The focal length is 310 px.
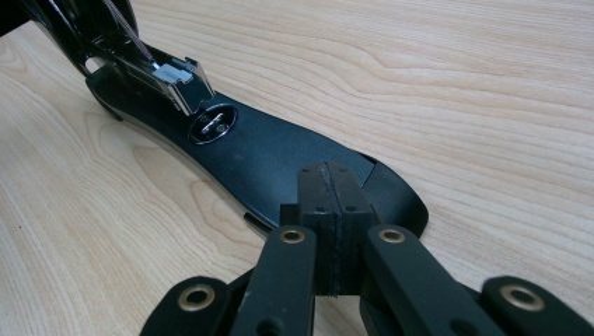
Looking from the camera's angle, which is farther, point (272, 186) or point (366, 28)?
point (366, 28)

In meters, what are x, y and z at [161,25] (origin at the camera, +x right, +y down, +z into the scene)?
(-0.126, -0.133, 0.284)

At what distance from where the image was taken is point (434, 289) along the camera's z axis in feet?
0.169

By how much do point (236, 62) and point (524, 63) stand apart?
17.3 cm

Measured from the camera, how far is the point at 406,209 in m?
0.112

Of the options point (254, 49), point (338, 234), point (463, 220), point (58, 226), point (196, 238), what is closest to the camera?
point (338, 234)

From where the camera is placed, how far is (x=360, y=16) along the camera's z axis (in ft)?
0.707

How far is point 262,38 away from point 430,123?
0.143 m

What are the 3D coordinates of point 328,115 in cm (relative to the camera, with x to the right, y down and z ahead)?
(1.7, -2.8, 16.3)

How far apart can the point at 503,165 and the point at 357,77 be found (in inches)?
3.49

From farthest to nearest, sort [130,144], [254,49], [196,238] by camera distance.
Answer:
[254,49], [130,144], [196,238]

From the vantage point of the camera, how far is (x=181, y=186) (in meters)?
0.156

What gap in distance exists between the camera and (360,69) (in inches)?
7.11

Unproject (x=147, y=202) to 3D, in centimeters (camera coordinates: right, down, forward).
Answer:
(-7.6, 1.8, 15.5)

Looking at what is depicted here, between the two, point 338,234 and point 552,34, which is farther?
point 552,34

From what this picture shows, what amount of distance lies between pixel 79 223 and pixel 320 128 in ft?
0.441

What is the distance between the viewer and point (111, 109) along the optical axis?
0.195 metres

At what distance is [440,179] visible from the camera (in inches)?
4.98

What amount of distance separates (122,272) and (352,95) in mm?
142

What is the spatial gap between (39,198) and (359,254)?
0.193 metres

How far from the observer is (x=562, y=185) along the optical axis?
114 millimetres

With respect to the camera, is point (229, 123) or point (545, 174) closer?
point (545, 174)

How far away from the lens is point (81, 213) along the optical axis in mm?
160
